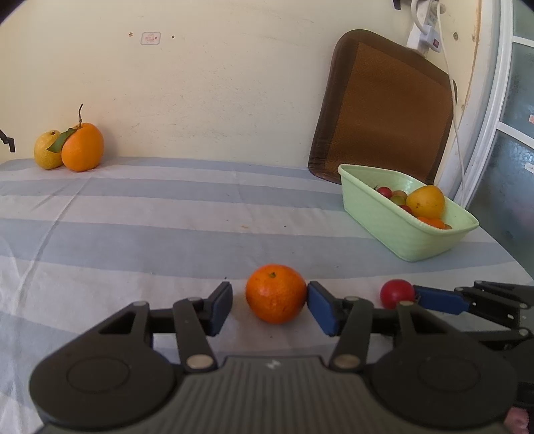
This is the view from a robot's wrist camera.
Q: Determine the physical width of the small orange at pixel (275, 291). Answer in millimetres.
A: 37mm.
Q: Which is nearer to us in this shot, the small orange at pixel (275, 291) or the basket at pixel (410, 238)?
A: The small orange.
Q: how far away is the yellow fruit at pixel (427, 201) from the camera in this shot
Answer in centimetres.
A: 29.1cm.
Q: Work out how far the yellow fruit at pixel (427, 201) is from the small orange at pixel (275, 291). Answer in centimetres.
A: 26.7cm.
